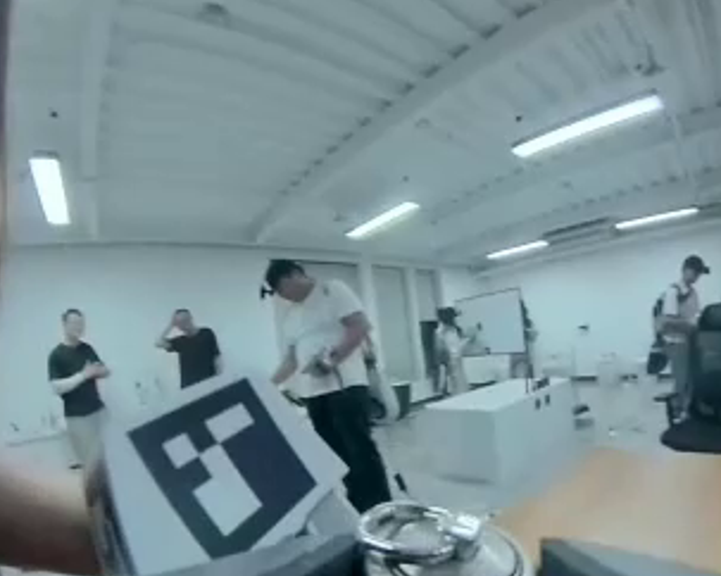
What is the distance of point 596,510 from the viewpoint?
1.558ft

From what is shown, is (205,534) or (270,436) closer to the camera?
(205,534)

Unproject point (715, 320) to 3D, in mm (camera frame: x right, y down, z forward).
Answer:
(2016, 92, 1450)

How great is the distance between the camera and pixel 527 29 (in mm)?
1675

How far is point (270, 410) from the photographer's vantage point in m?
0.137

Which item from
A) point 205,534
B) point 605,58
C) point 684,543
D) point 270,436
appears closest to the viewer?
point 205,534

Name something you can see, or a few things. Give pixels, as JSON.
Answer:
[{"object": "small wire ring", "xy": [410, 534]}]

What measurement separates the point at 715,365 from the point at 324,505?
2.411 m

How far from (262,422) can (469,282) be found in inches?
197.88

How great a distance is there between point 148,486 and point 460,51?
2515 mm

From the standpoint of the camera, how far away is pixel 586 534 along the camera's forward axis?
1.356 feet

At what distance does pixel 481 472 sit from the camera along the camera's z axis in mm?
2460

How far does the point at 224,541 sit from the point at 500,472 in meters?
2.797

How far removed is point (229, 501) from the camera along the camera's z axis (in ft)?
0.339

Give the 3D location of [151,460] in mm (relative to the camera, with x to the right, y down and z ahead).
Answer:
(-66, 49, 99)

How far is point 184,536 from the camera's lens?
0.088 m

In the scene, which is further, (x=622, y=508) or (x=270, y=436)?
(x=622, y=508)

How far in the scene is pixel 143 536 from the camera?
0.274ft
